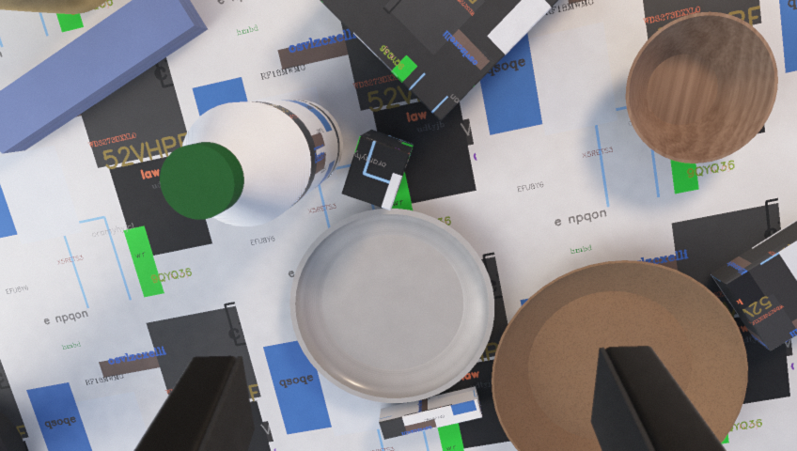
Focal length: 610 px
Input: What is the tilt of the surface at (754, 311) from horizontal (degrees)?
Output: 0
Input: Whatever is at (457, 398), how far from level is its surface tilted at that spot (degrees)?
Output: 89
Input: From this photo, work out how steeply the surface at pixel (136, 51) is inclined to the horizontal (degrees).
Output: 0
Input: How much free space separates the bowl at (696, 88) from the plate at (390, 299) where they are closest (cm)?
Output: 13
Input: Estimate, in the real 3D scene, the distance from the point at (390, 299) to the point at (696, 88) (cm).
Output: 25
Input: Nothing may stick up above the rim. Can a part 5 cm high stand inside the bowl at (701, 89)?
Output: No
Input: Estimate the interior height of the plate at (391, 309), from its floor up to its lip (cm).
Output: 1
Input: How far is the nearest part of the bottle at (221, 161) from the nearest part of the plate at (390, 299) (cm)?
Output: 3
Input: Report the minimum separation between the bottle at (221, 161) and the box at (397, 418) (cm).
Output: 18
